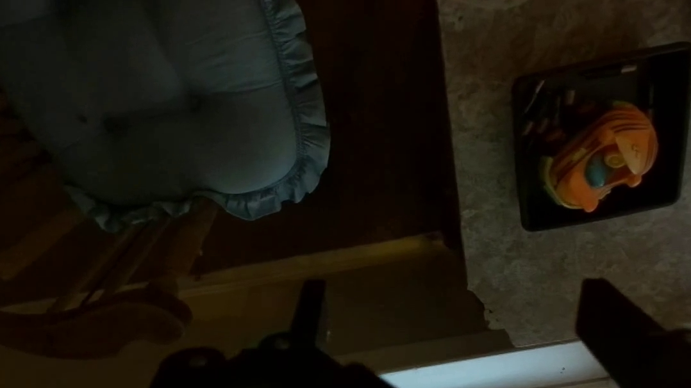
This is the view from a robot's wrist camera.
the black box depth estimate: 0.526 m
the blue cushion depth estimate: 0.631 m
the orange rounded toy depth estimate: 0.481 m
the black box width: 0.182 m
